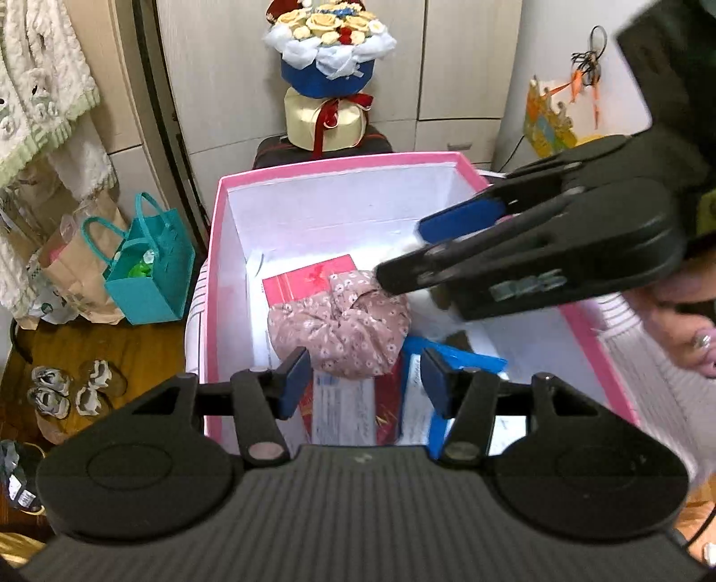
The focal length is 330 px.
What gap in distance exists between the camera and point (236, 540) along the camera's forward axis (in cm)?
3.5

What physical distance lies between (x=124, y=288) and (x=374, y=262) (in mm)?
725

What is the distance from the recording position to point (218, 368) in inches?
5.95

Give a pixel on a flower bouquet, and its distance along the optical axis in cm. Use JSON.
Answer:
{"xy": [329, 76], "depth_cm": 55.7}

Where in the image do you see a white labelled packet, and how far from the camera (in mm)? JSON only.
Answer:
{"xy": [343, 410], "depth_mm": 206}

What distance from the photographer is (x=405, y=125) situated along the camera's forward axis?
968 millimetres

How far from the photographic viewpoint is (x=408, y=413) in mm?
200

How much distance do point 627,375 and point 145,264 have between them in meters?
1.051

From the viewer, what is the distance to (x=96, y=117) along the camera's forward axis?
69.7 cm

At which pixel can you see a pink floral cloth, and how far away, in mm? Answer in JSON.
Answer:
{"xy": [343, 334], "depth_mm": 209}

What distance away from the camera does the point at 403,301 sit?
22.0cm

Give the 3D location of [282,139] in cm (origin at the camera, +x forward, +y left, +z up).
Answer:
(79.8, 20.5, 35.1)

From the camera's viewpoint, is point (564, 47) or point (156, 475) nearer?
point (156, 475)

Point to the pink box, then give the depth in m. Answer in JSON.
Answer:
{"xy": [215, 251], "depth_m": 0.191}

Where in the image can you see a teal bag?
(148, 273)

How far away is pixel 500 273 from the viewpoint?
9.1 cm

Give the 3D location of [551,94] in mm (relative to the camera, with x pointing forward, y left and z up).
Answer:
(641, -474, 452)

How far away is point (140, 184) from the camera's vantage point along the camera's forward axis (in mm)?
922

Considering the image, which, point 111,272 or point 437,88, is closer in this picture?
point 111,272

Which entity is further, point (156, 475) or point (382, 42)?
point (382, 42)

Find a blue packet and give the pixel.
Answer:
[452, 358]

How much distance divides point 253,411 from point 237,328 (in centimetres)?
15.3

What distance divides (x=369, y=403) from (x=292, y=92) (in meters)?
0.705
